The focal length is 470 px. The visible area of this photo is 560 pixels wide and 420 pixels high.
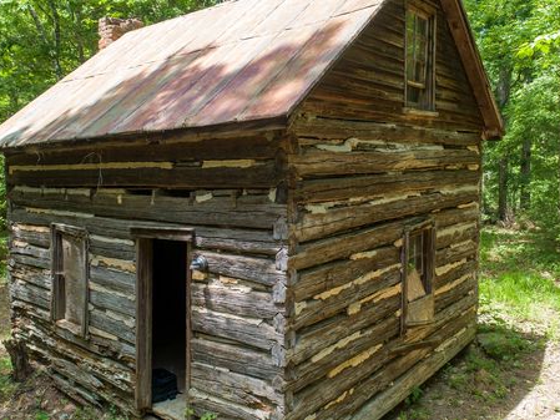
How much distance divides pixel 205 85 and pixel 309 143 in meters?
1.42

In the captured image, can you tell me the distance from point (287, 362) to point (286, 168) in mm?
1916

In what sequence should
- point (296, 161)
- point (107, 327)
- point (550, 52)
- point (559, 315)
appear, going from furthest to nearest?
point (550, 52) → point (559, 315) → point (107, 327) → point (296, 161)

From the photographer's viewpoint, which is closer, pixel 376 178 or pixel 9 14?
pixel 376 178

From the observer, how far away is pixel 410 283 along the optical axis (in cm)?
706

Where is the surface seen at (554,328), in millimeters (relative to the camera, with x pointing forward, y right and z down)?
(9993, 5891, 2542)

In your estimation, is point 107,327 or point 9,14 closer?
point 107,327

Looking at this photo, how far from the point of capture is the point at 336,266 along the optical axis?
5327 millimetres

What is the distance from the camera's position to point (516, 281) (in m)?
12.7

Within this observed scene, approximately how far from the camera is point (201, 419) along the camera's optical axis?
5.36 meters

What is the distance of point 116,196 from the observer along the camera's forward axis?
634 cm

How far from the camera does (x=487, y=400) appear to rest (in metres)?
7.18

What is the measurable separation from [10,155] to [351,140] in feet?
20.3

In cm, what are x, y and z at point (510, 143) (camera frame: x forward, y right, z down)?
(1740, 861, -247)

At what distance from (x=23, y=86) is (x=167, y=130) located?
13540 mm

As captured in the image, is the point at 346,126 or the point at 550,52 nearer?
the point at 346,126

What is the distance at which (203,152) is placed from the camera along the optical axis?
524cm

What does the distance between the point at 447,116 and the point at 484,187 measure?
19.2 m

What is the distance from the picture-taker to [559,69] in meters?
13.6

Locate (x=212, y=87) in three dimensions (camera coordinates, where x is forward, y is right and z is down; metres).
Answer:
(5.17, -0.73, -1.34)

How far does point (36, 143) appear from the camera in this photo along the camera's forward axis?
656cm

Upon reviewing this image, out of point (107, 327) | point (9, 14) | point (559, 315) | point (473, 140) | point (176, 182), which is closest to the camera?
point (176, 182)

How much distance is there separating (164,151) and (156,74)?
1692 mm
